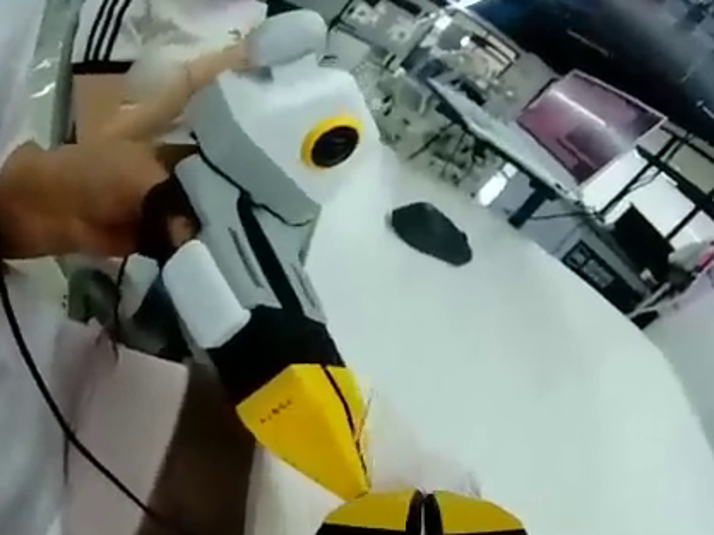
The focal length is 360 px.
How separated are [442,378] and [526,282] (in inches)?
12.06

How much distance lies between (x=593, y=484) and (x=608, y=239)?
8.283ft

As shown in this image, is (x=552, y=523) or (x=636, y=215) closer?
(x=552, y=523)

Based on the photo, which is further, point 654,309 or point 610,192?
point 610,192

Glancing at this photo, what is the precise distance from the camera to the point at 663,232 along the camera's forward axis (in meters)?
2.890

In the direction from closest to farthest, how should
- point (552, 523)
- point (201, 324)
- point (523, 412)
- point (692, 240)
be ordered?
point (201, 324) < point (552, 523) < point (523, 412) < point (692, 240)

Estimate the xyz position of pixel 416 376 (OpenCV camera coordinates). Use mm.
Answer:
(40, 74, 236)

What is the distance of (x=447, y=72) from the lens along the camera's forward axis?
406.6 centimetres

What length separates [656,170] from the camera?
3122 mm

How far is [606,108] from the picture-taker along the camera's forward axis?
55.0cm

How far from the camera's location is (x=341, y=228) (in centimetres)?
32.6

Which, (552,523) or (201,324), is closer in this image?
(201,324)

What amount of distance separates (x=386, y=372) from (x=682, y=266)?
2819mm

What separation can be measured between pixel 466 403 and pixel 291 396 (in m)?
0.173

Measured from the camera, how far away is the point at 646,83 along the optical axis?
3000 mm

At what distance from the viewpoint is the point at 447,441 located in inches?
8.04

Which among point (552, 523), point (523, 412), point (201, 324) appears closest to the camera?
point (201, 324)

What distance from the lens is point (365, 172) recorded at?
0.460 metres

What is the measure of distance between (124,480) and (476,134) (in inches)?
22.98

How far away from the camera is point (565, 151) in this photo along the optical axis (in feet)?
1.979

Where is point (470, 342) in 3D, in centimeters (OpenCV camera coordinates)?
(9.8, 6.4, 29.8)

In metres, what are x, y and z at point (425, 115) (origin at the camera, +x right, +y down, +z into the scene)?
(0.816, -2.009, 4.384)

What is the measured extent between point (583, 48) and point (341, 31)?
11.113 ft
